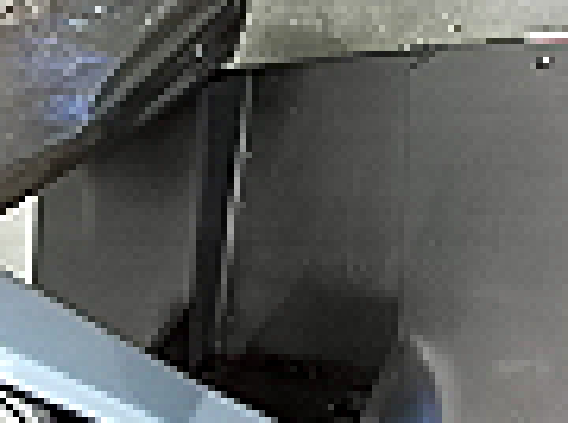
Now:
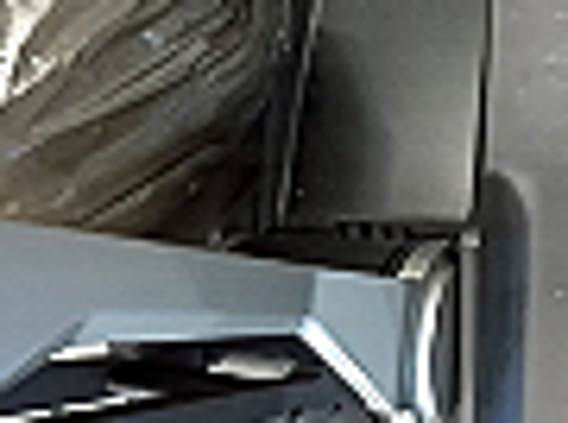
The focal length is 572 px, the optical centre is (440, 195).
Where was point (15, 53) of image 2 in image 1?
out of view
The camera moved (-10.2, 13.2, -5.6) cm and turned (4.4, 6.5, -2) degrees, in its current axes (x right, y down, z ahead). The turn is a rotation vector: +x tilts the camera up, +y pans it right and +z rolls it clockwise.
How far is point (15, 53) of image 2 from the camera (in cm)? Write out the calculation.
In image 1: out of view, so can't triangulate
Depth ≈ 27.0 cm
